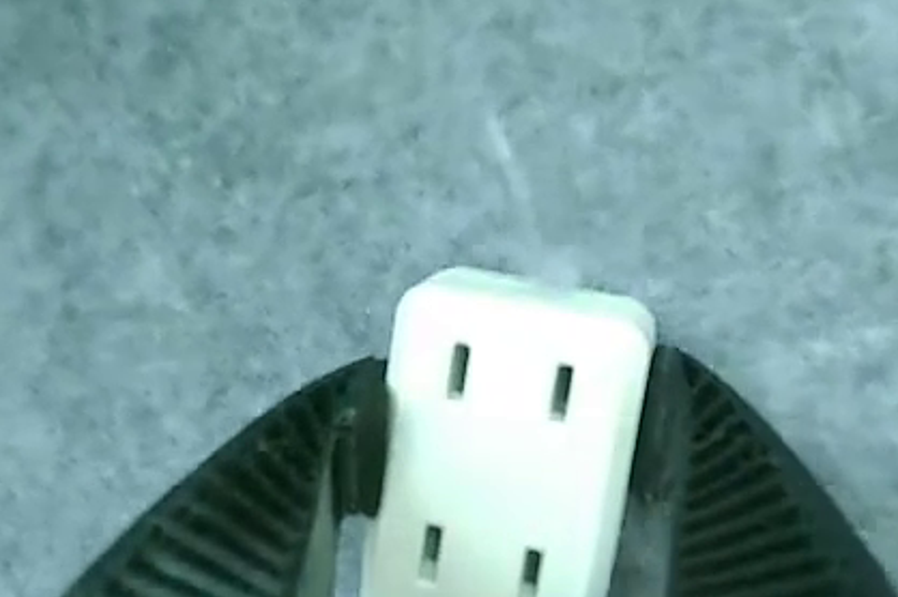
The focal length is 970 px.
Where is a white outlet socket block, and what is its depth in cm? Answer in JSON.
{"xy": [518, 376], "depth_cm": 10.8}
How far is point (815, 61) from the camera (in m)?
0.106
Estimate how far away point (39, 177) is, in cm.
13.9
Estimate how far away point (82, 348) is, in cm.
14.2
